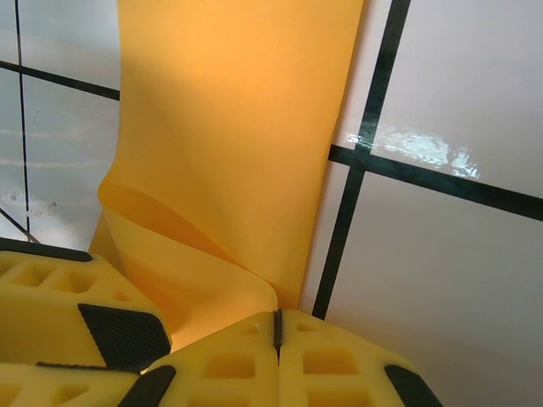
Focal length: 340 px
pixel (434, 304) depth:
7.4 centimeters
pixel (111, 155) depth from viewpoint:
14.1 centimeters
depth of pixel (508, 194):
6.3 centimeters
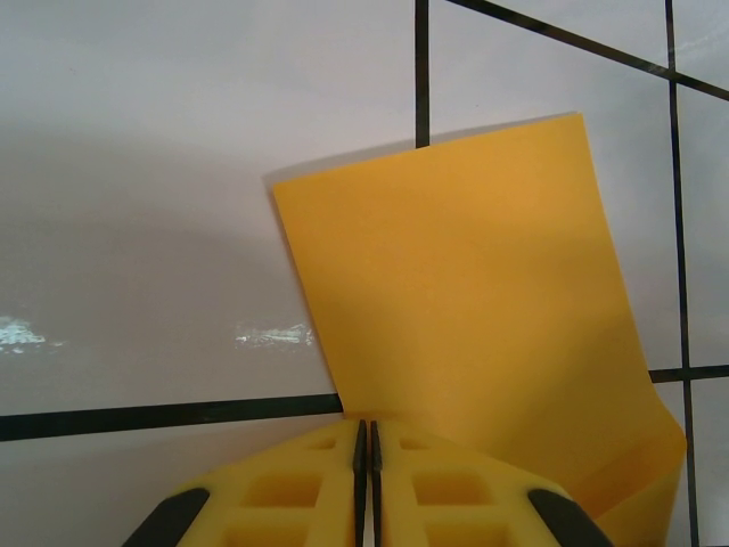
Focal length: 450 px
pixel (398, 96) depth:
10.6 centimeters
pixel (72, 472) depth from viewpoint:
7.4 centimeters
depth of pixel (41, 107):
7.6 centimeters
